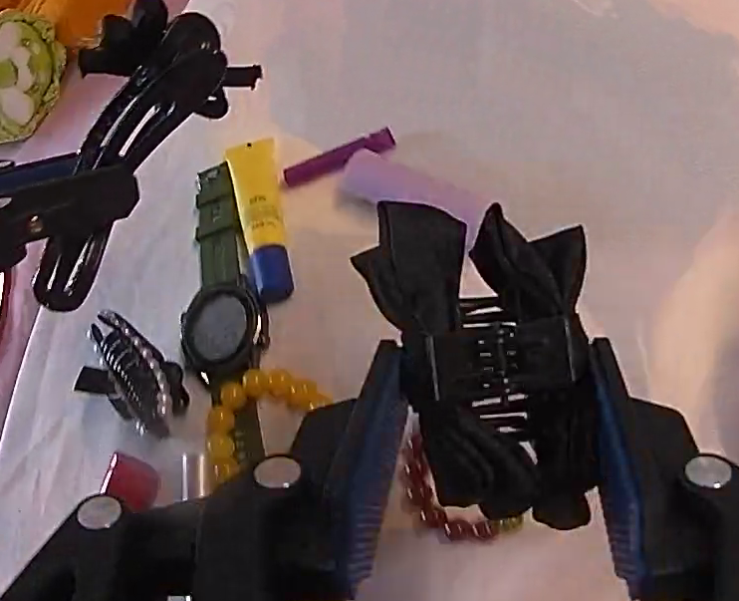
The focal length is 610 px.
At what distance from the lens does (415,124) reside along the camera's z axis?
29.7 cm

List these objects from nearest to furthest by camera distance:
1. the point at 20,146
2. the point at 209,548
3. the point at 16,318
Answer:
the point at 209,548
the point at 16,318
the point at 20,146

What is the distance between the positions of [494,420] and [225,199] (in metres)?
0.237

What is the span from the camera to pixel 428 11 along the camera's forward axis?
32.6 cm

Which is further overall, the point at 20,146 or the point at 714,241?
the point at 20,146

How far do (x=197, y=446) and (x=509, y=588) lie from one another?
149mm

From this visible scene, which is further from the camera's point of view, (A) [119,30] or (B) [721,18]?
(B) [721,18]

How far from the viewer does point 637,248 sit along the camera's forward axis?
23.2cm

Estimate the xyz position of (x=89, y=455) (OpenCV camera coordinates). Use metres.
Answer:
(-0.151, 0.085, 0.293)

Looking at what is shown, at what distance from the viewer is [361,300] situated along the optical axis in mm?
270

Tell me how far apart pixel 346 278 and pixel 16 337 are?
60.2cm

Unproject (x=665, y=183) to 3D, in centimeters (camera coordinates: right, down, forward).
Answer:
(12.7, -4.8, 23.7)

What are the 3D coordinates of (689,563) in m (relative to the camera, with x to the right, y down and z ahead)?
(0.037, 0.034, 0.063)

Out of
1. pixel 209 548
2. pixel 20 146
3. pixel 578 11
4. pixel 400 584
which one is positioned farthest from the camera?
pixel 20 146

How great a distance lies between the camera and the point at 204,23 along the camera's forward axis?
0.183 m

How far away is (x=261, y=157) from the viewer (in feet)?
1.029

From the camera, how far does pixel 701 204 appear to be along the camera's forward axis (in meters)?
0.227

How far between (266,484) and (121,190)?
14.2 centimetres

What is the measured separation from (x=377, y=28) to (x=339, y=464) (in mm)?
303

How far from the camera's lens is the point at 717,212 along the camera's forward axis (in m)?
0.223

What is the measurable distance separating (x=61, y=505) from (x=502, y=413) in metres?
0.280

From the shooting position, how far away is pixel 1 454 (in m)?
0.319

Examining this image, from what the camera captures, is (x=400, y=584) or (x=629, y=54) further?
(x=629, y=54)
